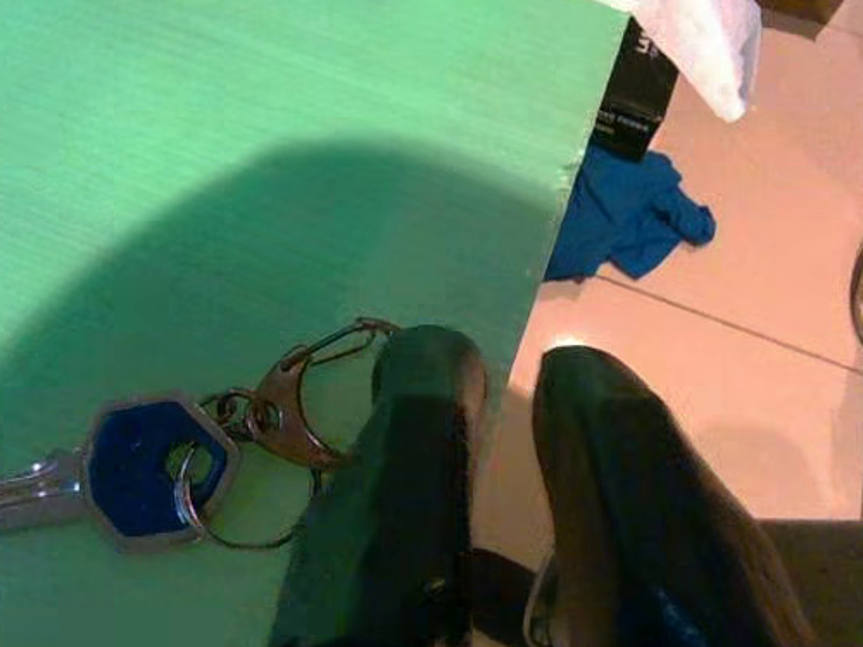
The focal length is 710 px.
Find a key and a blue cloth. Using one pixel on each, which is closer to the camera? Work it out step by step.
Key: at (118, 480), depth: about 10.6 cm
Blue cloth: at (630, 213), depth: about 82.4 cm
Depths: 10.6 < 82.4
Closer: key
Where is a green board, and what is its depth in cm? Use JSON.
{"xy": [209, 126], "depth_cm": 14.0}
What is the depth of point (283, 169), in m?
0.14
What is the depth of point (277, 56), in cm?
14.9
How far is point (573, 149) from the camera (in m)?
0.15
